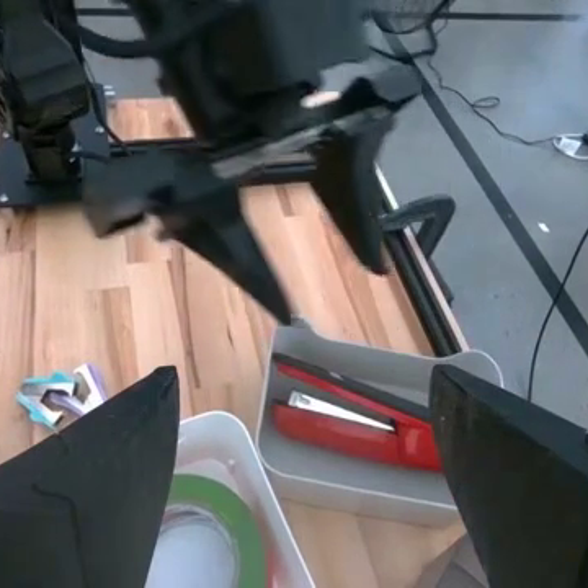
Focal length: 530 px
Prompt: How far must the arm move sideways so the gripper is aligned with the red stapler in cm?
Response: right by 6.1

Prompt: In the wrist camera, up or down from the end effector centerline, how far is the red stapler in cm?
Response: down by 19.5

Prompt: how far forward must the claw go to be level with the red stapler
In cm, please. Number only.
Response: 28.4

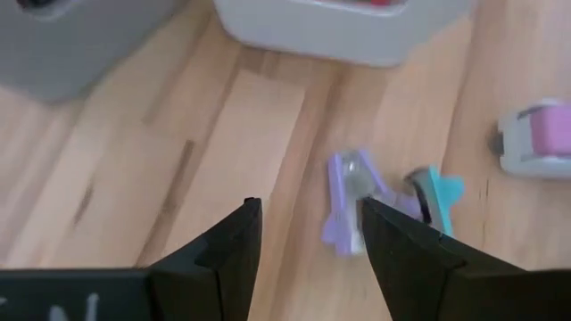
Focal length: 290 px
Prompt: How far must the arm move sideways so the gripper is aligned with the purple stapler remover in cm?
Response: right by 2.6

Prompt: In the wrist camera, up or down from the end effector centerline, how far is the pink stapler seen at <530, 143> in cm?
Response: up by 1.4

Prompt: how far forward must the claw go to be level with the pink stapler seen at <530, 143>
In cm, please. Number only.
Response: 5.1

